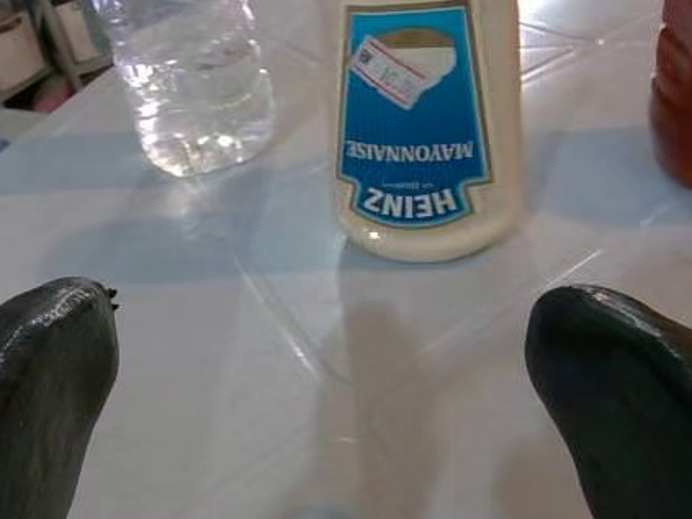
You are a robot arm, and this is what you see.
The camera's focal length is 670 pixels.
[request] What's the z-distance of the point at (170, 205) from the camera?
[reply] 27.8 cm
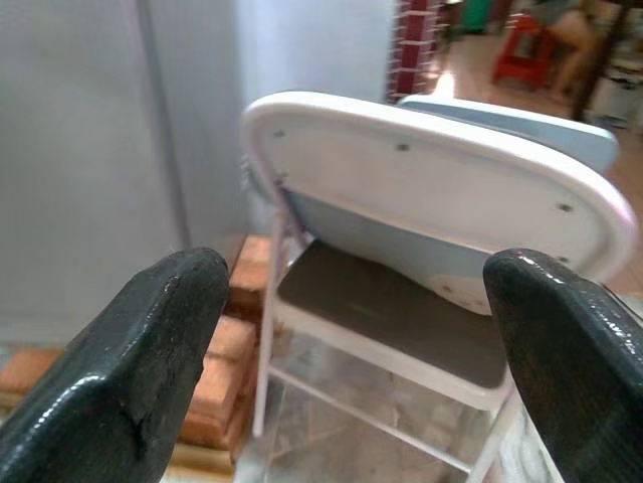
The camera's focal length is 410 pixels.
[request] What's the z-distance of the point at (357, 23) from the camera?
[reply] 82.6 cm
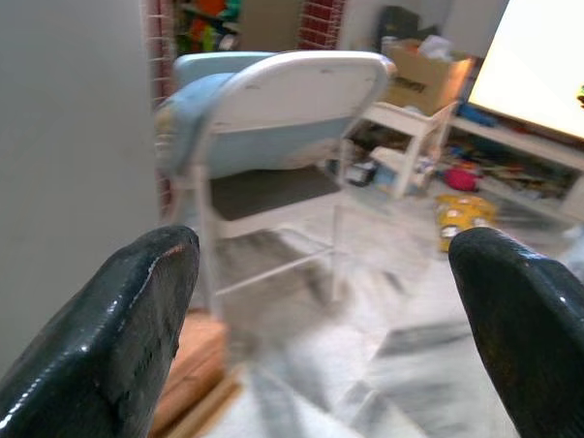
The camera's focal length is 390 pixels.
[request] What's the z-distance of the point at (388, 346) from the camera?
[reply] 111.2 cm
